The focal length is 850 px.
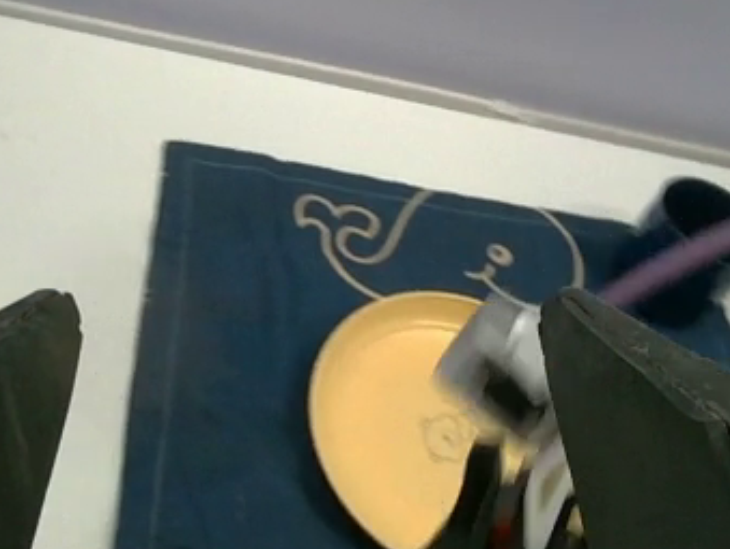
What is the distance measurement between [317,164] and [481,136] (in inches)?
6.64

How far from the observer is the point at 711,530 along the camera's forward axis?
88 millimetres

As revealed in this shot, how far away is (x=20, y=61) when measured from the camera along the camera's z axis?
0.637m

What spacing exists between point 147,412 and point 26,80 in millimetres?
297

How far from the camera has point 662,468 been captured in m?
0.101

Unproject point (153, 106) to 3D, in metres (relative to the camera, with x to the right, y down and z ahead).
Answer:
(-0.166, -0.132, 0.649)

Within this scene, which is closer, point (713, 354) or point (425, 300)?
point (425, 300)

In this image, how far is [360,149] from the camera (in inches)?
26.97

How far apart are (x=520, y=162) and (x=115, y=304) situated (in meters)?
0.377

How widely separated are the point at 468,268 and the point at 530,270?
53 millimetres

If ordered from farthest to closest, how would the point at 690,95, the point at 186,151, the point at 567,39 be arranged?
the point at 690,95, the point at 567,39, the point at 186,151

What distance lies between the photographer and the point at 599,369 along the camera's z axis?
0.403ft

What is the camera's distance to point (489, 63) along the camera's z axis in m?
0.763

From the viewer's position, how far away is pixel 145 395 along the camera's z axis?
0.493 metres

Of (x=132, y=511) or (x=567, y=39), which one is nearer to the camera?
(x=132, y=511)

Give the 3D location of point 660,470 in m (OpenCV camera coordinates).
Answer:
(0.035, 0.023, 0.102)

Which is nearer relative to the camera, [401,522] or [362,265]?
[401,522]

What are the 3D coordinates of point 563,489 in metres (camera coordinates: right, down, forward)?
(0.060, 0.065, 0.262)

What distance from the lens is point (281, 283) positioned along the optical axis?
57.2cm

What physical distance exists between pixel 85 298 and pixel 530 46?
1.486 ft

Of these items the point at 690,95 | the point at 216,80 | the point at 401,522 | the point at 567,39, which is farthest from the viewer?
the point at 690,95

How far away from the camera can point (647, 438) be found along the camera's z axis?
0.345 ft

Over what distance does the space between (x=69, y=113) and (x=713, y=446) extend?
1.986ft
